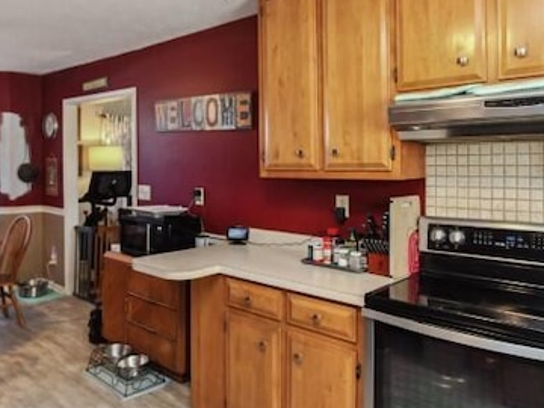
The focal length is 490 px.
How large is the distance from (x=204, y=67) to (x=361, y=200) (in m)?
1.57

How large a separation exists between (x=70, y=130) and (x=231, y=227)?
2701 millimetres

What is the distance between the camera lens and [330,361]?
2120 mm

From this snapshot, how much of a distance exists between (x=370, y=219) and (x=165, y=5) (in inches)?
69.0

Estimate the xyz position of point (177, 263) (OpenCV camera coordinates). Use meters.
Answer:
(-0.48, 0.30, 2.52)

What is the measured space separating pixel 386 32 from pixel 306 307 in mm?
1259

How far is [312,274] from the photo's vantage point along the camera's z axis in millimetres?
2328

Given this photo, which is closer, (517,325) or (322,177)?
(517,325)

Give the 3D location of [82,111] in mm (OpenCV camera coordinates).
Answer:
(-2118, -1039, 5326)

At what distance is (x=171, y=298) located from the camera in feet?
10.1

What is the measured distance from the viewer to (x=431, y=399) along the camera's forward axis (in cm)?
187

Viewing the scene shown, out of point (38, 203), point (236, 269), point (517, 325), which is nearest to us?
point (517, 325)

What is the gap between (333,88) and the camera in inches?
93.3

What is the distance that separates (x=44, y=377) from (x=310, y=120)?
2360mm

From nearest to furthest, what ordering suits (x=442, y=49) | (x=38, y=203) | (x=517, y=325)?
(x=517, y=325), (x=442, y=49), (x=38, y=203)

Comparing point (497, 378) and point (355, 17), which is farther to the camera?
point (355, 17)

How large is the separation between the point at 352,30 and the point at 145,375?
2.41 meters

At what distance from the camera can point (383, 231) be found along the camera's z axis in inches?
102

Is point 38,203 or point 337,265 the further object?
point 38,203

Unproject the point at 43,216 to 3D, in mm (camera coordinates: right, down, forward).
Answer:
(-2524, 136, 5329)

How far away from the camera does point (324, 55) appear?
2.39 meters

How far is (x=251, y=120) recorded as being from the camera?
10.5ft

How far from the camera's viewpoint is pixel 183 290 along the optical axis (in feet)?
9.94
